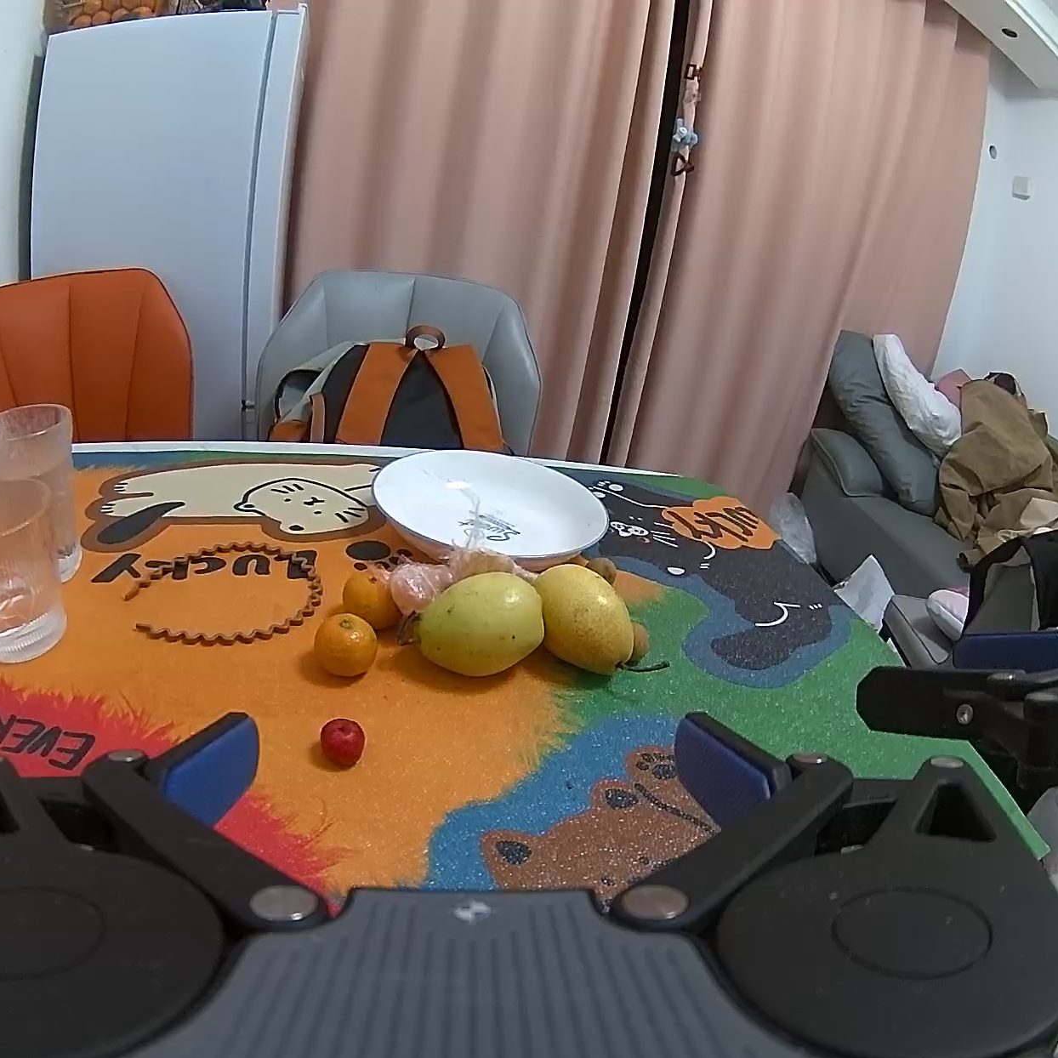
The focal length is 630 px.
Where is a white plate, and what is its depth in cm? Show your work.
Pixel: (540, 516)
Edges: (373, 493), (607, 522)
Span in pixels = sqrt((607 - 373)^2 + (522 - 493)^2) = 236 px
True span ≈ 20.3 cm
Depth = focal length * true span / span in pixels = 630 * 20.3 / 236 = 54.2 cm
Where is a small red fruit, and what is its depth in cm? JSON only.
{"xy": [341, 735], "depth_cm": 32.1}
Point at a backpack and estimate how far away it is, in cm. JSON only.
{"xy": [389, 393], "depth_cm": 93.7}
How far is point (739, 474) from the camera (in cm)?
209.9
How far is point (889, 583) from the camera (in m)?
1.581
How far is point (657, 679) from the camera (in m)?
0.426
